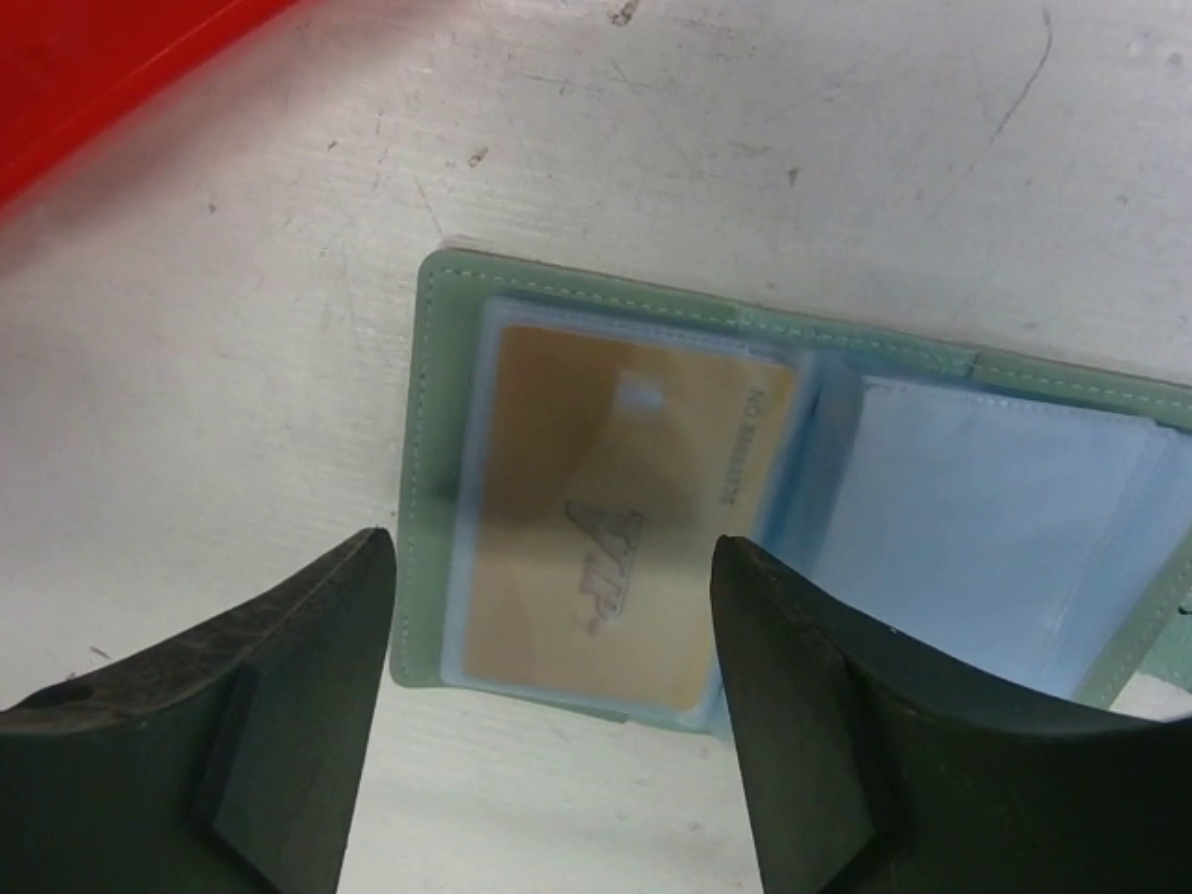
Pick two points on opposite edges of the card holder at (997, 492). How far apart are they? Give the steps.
Real size ≈ 16.3 cm
Edges: (406, 462), (1180, 601)
Size in pixels = √((1180 − 406)² + (601 − 462)²) = 786 px
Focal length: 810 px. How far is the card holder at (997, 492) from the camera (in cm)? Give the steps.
Depth = focal length × real size ÷ size in pixels = 810 × 16.3 ÷ 786 = 16.8 cm
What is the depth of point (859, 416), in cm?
15.1
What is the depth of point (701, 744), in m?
0.199
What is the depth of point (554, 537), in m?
0.169
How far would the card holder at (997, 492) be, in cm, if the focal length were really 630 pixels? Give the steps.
Depth = focal length × real size ÷ size in pixels = 630 × 16.3 ÷ 786 = 13.1 cm
